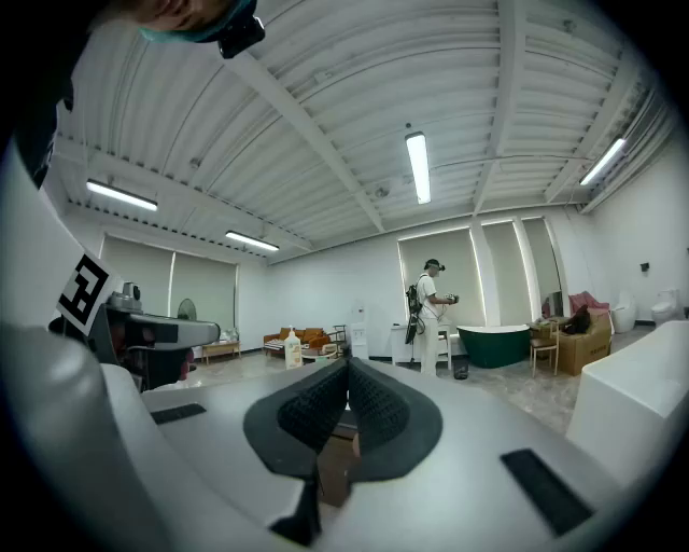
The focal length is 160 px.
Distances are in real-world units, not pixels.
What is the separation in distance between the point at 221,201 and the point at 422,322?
3735 mm

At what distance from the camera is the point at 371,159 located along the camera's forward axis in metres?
1.875

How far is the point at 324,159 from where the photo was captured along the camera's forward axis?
5.302 ft

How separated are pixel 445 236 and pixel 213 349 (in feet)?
20.150

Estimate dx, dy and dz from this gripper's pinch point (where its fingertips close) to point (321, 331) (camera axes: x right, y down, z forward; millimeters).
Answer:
(-691, 1282, 3809)

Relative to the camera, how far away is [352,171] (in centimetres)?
209.8

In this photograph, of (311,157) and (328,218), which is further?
(328,218)

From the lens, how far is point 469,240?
306.0 cm

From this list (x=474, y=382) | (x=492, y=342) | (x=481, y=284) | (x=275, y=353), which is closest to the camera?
(x=474, y=382)

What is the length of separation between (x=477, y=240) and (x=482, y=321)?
170.2cm

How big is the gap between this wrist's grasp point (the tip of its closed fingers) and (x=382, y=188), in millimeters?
2276

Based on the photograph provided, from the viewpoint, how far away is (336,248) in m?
4.323

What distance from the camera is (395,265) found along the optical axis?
3607 mm

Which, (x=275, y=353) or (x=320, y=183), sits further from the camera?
(x=275, y=353)

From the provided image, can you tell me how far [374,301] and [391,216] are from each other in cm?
193.2

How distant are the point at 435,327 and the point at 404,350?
963mm

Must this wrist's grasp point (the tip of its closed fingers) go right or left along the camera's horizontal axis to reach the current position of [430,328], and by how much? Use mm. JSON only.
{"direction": "right", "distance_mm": 1092}

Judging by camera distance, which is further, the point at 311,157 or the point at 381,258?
the point at 381,258

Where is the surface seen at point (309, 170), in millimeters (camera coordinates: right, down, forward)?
(-557, -1491, 2005)

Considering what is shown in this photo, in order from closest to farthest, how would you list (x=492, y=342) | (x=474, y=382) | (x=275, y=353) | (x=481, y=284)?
(x=474, y=382) < (x=492, y=342) < (x=481, y=284) < (x=275, y=353)

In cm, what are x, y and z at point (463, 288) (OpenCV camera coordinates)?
(237.7, 22.0, 300.1)

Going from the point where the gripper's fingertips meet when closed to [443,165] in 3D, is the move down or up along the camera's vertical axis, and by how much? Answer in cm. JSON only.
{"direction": "up", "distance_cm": 156.4}

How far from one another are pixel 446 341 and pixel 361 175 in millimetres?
2994

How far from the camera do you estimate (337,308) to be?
4.023 meters

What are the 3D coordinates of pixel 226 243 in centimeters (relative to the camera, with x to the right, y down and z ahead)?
(-340.4, -96.3, 385.1)

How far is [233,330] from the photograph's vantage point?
3.867 metres

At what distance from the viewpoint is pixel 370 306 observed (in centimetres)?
368.4
